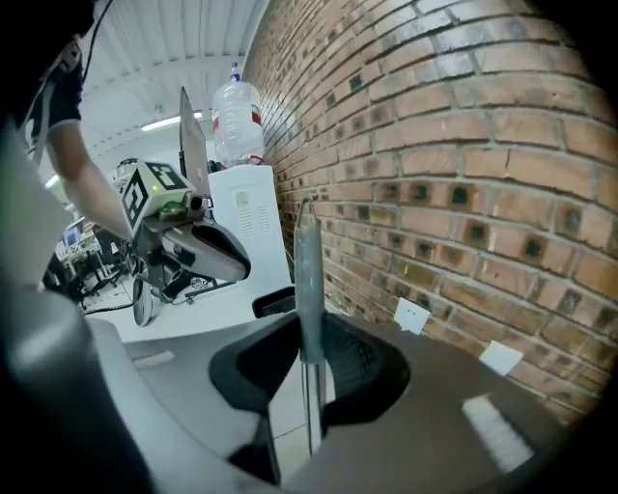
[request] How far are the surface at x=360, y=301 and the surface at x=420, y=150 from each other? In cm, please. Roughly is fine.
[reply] It's about 49 cm.
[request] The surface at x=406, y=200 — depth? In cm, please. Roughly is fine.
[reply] Depth: 28 cm.
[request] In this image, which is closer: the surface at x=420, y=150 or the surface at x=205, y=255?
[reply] the surface at x=205, y=255
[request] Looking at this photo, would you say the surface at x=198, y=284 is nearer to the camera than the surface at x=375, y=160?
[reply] Nope.
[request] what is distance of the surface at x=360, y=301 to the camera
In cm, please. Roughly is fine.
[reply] Close to 50 cm.
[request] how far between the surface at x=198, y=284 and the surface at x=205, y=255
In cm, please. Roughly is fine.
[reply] Roughly 145 cm in a straight line.
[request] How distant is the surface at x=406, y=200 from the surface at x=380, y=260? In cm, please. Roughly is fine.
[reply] About 17 cm, straight-line.
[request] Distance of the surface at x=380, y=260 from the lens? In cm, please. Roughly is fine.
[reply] It's about 38 cm away.
